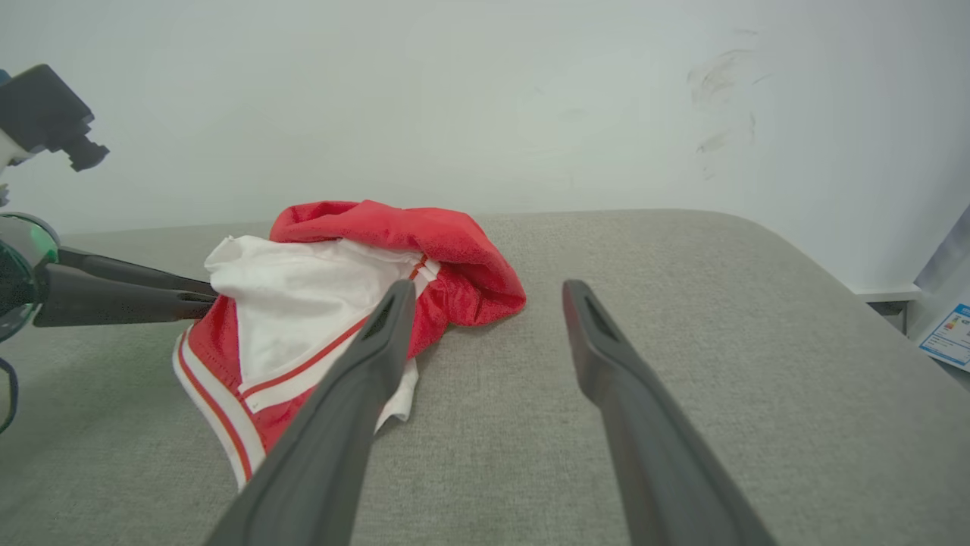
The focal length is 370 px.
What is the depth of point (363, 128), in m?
0.518
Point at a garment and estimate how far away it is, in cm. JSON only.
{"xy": [301, 283], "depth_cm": 20.4}
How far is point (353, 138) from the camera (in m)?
0.526
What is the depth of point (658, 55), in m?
0.472
